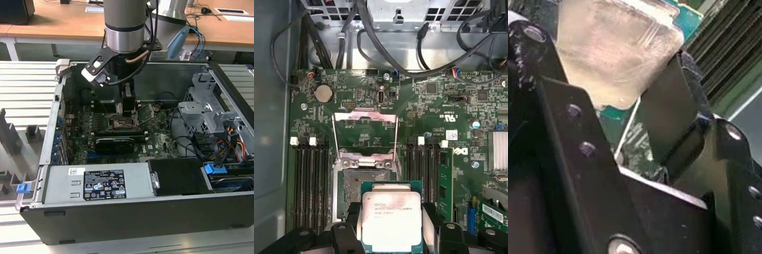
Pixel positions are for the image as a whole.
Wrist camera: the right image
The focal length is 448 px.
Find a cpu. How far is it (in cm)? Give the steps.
Location: (617, 34)
Opposite edges: (558, 9), (661, 68)
Size in the image = sqrt((661 - 558)**2 + (68 - 9)**2) = 119 px
True size ~ 4.0 cm
Distance from the camera = focal length * true size / size in the image = 448 * 4.0 / 119 = 15.1 cm
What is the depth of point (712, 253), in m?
0.081
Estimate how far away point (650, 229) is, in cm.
7.8
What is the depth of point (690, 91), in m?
0.133
